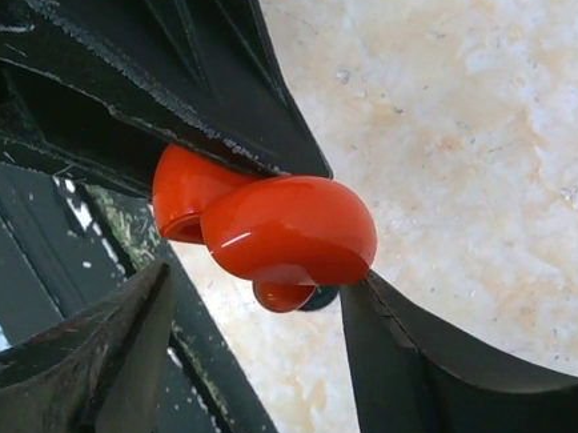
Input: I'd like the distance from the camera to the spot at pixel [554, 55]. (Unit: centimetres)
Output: 33.2 centimetres.
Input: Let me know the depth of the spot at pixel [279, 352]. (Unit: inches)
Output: 15.8 inches.
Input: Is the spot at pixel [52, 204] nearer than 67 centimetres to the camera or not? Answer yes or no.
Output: Yes.
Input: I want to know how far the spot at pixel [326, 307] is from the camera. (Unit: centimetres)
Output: 38.8 centimetres.
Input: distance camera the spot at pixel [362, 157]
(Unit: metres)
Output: 0.357 metres.
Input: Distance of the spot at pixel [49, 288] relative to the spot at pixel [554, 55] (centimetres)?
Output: 39.0 centimetres.
